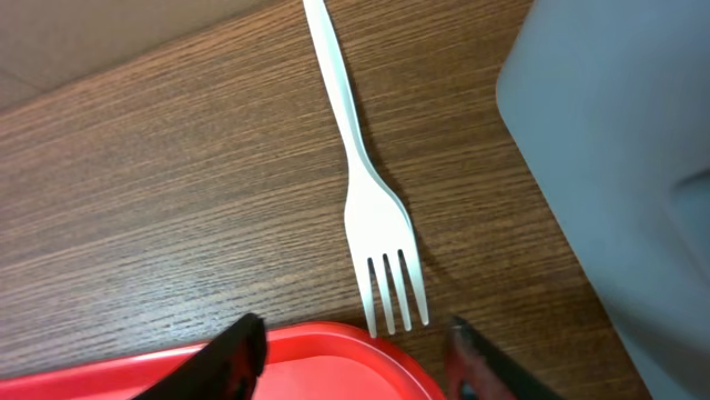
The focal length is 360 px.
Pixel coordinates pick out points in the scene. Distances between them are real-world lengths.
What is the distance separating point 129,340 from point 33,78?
154mm

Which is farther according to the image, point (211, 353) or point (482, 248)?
point (482, 248)

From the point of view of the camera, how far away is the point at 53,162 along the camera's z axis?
19.3 cm

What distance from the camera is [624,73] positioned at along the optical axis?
0.079 m

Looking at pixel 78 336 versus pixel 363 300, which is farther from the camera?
pixel 78 336

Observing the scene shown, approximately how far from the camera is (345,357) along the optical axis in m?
0.138

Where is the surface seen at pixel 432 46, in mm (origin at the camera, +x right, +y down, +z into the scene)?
(37, -70, 165)

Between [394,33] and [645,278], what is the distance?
0.137m

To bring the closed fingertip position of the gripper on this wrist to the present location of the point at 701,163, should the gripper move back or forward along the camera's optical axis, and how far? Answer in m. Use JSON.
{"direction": "back", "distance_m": 0.024}

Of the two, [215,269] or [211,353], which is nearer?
[211,353]

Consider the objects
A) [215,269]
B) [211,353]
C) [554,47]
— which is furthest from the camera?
[215,269]

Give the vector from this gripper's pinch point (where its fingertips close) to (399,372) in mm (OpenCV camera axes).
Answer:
(17, 25, 29)

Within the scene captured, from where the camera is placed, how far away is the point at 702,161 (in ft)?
0.233

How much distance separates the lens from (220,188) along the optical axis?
6.68 inches

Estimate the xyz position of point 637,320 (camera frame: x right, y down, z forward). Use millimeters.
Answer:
(89, 38, 111)

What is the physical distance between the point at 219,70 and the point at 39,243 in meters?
0.128

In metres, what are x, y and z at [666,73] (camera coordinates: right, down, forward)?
(0.061, -0.024, 0.070)

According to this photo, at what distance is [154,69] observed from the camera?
0.194m

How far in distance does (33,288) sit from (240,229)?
113mm

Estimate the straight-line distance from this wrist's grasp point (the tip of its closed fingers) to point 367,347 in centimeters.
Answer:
3.6

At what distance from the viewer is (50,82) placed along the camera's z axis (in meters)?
0.203

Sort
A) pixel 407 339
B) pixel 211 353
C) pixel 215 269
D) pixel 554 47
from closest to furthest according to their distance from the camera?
1. pixel 211 353
2. pixel 554 47
3. pixel 407 339
4. pixel 215 269

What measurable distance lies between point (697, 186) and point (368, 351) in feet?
0.334

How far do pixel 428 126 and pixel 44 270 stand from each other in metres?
0.200

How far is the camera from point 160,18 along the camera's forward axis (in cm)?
18.3

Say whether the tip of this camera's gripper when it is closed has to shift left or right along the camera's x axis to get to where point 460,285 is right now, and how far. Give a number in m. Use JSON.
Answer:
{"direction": "right", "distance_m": 0.043}

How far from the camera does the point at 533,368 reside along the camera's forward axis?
0.420 ft
